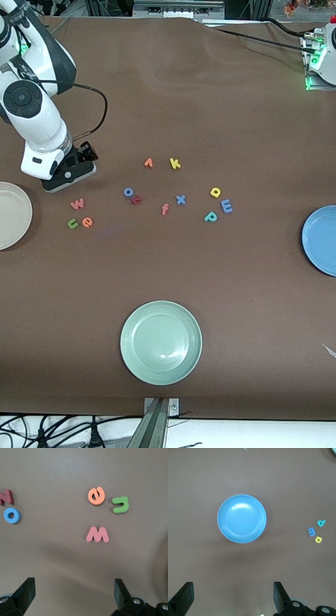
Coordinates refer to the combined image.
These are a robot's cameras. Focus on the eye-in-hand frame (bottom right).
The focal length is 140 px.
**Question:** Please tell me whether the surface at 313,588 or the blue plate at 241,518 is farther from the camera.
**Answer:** the surface at 313,588

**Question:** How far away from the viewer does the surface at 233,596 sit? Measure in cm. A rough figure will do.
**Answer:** 64 centimetres

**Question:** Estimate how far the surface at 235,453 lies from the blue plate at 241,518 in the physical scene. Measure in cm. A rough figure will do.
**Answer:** 25 centimetres

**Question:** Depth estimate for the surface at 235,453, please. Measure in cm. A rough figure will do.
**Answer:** 53 centimetres

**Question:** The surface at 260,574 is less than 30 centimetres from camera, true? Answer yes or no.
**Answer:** no

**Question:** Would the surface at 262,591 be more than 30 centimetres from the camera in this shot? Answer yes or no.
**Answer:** yes

